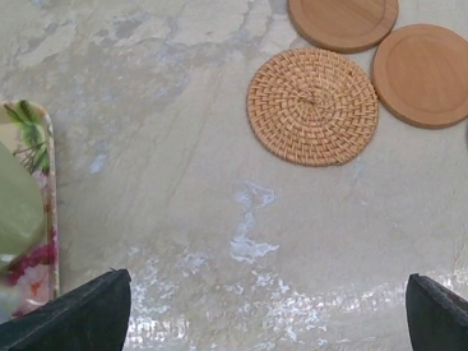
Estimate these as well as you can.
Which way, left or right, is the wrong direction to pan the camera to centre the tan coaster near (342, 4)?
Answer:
left
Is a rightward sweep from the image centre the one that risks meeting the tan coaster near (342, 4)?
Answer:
yes
